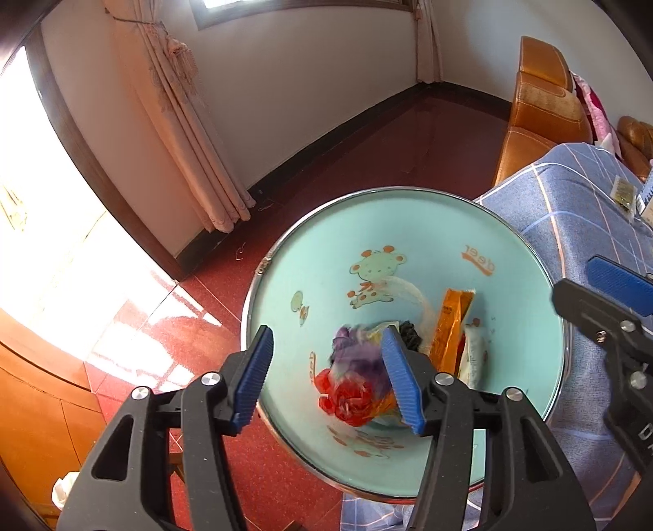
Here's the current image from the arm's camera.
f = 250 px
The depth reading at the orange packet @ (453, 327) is 20.1 centimetres.
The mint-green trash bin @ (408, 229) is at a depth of 22.5 centimetres.
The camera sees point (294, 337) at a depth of 21.5 centimetres.
